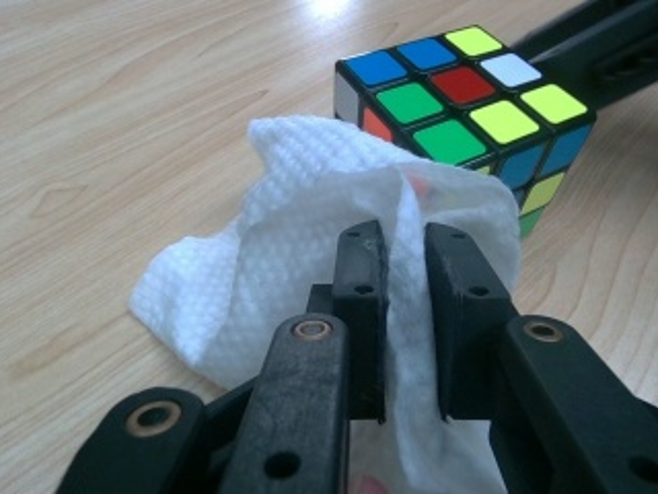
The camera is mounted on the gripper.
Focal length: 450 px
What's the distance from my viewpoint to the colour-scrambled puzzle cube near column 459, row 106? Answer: 0.120 meters
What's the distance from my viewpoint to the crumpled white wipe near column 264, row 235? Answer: 0.106 meters
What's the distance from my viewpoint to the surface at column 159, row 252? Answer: 0.162 meters
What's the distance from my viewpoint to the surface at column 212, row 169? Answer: 0.186 meters
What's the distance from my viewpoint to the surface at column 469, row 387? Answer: 0.072 meters
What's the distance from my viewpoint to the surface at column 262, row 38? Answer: 0.248 meters
